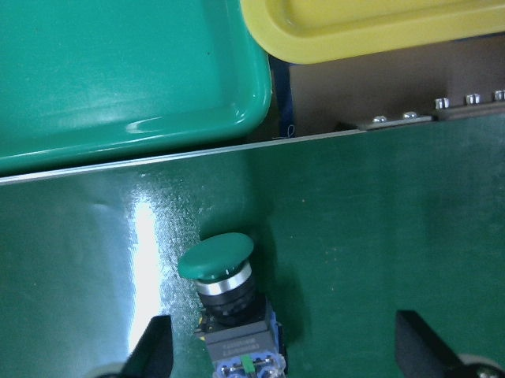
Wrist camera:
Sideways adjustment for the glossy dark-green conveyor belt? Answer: 48 mm to the right.
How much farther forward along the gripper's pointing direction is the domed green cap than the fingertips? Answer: 19 mm.
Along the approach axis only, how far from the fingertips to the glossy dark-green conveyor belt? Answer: 32 mm.
